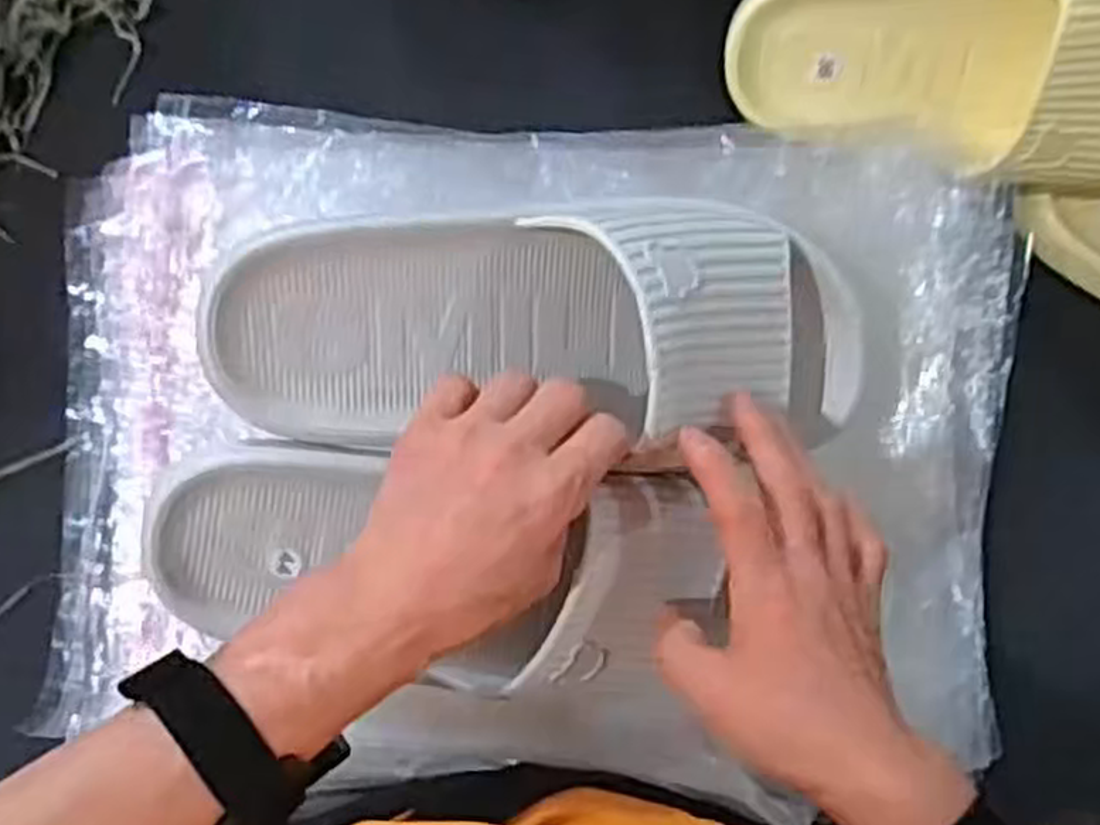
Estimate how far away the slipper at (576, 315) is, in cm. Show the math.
Opposite edges: (199, 328), (859, 319)
True size across the line of sight ≈ 26.3 cm
Size in pixels = √((859 - 199)² + (328 - 319)²) = 660 px
Focal length ≈ 1050 px
Distance from the camera = focal length × true size / size in pixels = 1050 × 26.3 / 660 = 41.8 cm
